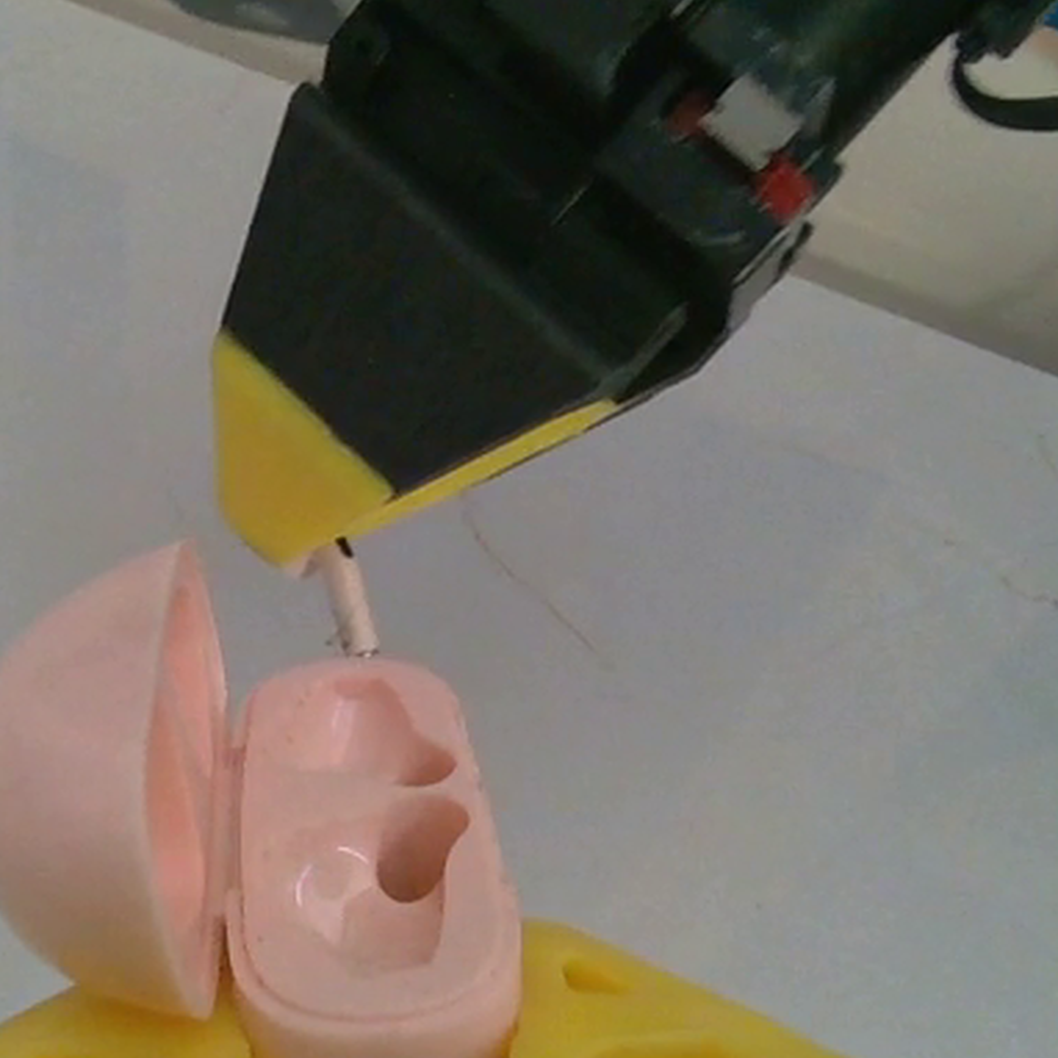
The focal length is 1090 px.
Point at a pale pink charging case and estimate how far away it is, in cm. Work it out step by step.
Position in the image: (322, 837)
Opposite edges: (31, 629), (503, 1053)
Apparent span = √((503 - 31)² + (1053 - 629)²) = 634 px
True span ≈ 4.3 cm
Distance from the camera = focal length · true span / apparent span = 1090 · 4.3 / 634 = 7.4 cm
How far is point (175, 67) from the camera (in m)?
0.574
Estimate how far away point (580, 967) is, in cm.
7.9
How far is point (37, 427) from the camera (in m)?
0.347
